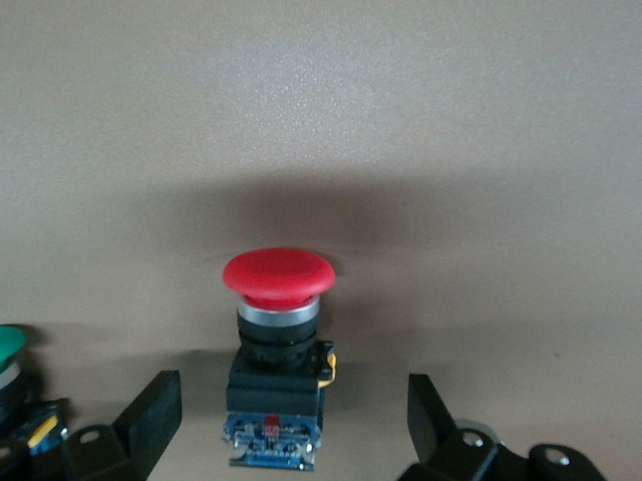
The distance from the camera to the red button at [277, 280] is 13.3 centimeters.
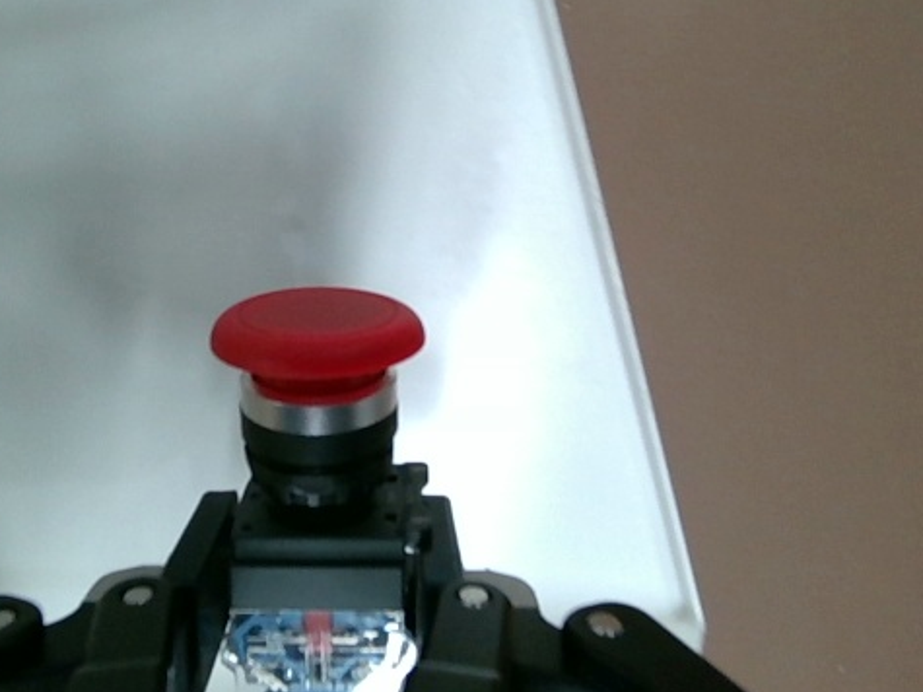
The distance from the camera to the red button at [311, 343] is 13.5 centimeters.
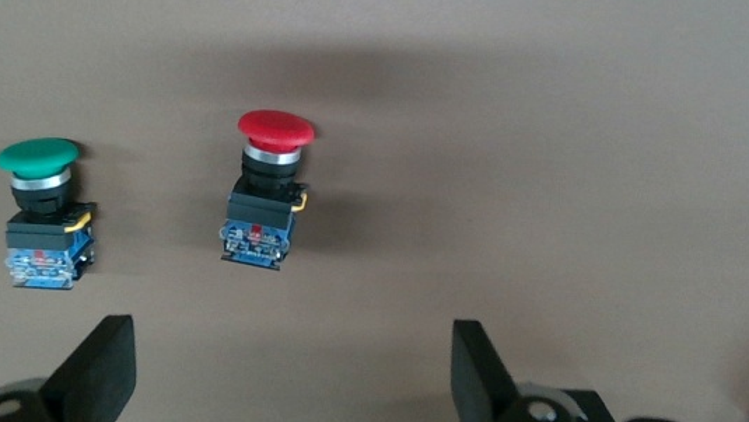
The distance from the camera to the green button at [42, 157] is 27.8 centimeters.
